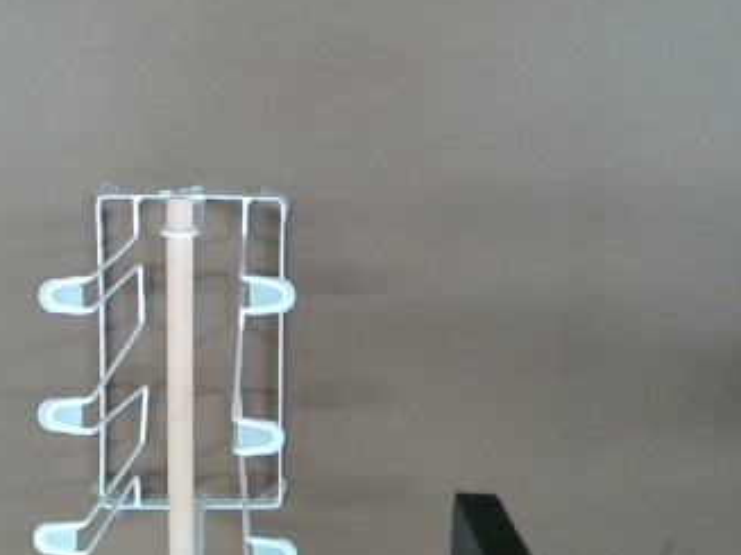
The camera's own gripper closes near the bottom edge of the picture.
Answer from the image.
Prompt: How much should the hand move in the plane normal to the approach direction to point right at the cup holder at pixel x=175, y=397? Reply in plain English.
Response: In the gripper frame, pointing the fingers straight at the cup holder at pixel x=175, y=397 calls for a shift of 2.9 cm left and 6.0 cm down.

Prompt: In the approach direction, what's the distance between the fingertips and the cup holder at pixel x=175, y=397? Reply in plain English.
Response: To be level with the cup holder at pixel x=175, y=397, the gripper must still advance 29.2 cm.

